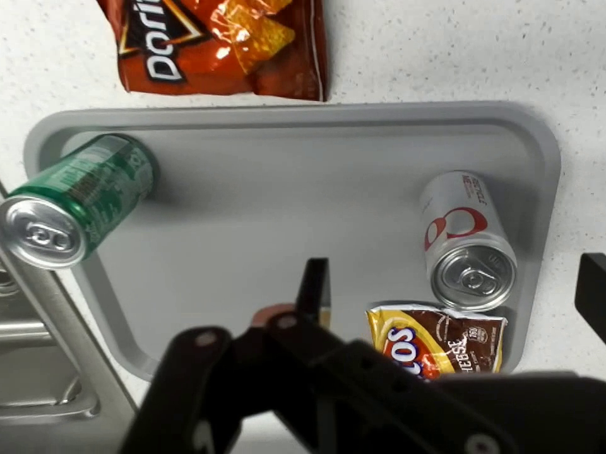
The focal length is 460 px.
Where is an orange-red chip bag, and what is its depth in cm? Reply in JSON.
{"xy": [199, 46], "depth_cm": 28.3}
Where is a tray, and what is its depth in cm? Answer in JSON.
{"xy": [291, 183], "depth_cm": 37.7}
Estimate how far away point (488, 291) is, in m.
0.300
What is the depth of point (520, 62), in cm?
32.0
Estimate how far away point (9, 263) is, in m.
0.420
